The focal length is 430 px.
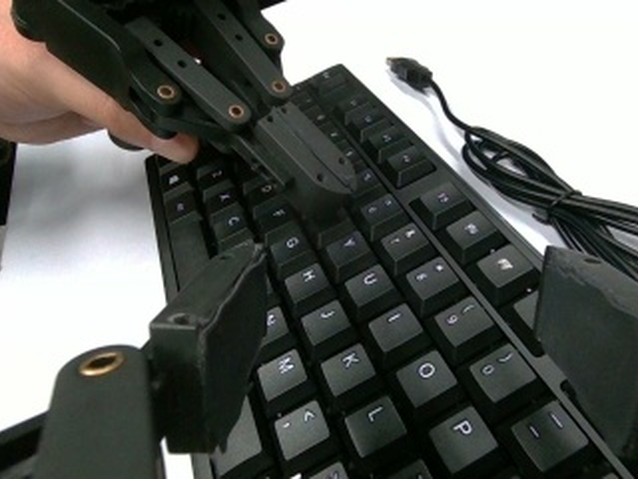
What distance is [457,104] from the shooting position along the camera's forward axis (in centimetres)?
23.4

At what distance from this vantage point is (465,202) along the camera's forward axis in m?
0.158

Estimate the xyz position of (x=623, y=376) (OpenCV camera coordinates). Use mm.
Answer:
(48, 21, 63)

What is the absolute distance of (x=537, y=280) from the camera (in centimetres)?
13.2

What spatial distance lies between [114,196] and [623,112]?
0.904 ft

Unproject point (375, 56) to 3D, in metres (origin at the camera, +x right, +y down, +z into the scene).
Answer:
(0.039, -0.123, 0.289)

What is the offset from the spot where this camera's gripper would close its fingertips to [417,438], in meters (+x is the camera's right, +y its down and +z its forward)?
(0.008, 0.048, 0.006)

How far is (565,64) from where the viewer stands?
0.228 m

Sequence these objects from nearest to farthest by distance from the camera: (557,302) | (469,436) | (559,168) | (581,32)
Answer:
(557,302)
(469,436)
(559,168)
(581,32)

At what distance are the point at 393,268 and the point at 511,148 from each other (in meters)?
0.082

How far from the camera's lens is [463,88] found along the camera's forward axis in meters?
0.241

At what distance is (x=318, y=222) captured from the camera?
0.579 ft

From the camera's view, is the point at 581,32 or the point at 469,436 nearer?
the point at 469,436

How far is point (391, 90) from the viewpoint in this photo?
26.0cm

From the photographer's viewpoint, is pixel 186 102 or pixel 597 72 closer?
pixel 186 102

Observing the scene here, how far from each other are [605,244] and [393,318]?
81 millimetres

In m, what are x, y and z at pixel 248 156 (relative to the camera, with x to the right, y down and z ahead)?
(-0.025, -0.030, 0.160)

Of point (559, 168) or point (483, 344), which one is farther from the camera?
point (559, 168)

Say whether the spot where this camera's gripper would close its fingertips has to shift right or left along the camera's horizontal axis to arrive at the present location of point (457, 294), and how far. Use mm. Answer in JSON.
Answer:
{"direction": "right", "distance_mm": 26}

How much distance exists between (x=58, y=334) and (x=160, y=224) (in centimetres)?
6.6

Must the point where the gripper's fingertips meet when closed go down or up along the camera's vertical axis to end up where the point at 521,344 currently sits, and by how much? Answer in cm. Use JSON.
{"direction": "down", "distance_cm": 2.4}

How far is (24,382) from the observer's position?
194 mm

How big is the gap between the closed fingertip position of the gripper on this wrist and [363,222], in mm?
61

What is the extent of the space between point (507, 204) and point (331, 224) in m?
0.076

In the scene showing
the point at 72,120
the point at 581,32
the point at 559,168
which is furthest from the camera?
the point at 581,32

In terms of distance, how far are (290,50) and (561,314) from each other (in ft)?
0.985

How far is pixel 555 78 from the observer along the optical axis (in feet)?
0.734
